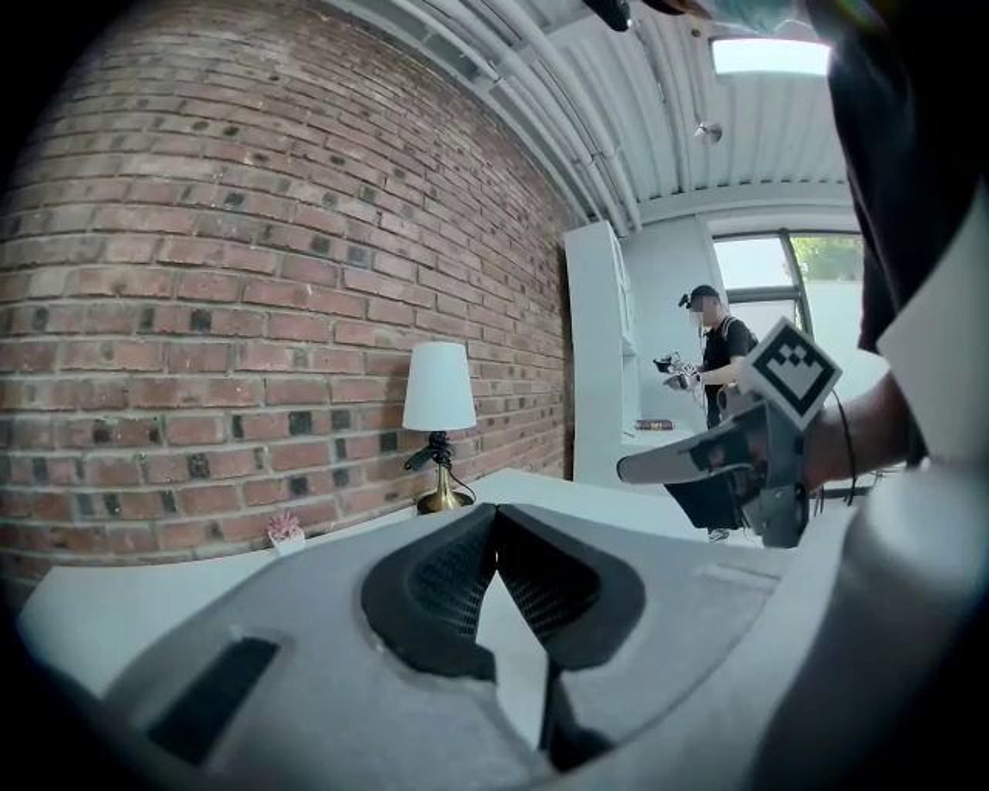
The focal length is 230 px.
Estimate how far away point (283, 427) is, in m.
0.330
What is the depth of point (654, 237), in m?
1.786
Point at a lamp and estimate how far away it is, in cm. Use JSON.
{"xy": [438, 394], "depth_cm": 44.1}
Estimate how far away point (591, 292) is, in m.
1.109
